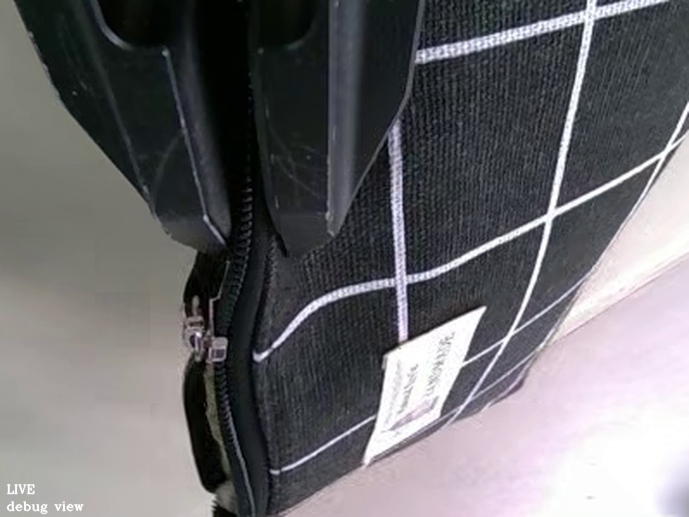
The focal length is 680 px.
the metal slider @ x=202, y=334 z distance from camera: 11 cm.
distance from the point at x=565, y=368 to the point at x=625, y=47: 18 cm.
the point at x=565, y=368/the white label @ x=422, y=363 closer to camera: The white label @ x=422, y=363.
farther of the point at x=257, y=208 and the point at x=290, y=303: The point at x=290, y=303.
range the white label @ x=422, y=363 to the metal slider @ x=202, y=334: 7 cm.
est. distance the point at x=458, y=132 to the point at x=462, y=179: 1 cm.
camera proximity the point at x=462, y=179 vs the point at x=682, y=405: The point at x=462, y=179.
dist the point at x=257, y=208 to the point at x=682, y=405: 26 cm.
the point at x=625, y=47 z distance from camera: 12 cm.
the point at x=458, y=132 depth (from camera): 11 cm.
